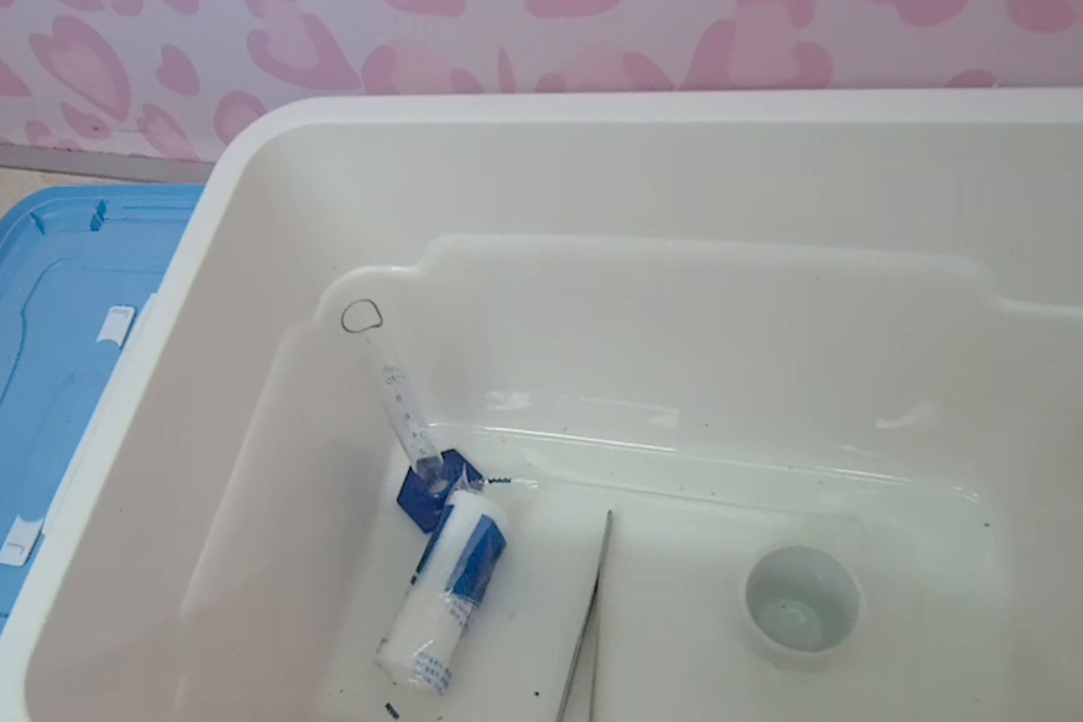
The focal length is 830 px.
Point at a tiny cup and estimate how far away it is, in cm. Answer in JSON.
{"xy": [800, 602], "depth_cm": 35.3}
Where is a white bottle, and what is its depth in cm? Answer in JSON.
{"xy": [448, 590], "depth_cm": 35.9}
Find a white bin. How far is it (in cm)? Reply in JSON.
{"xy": [794, 108], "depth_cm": 25.1}
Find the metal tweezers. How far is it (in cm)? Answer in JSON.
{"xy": [584, 679], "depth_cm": 36.1}
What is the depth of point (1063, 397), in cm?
29.0
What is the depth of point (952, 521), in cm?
35.2
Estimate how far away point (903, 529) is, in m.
0.36
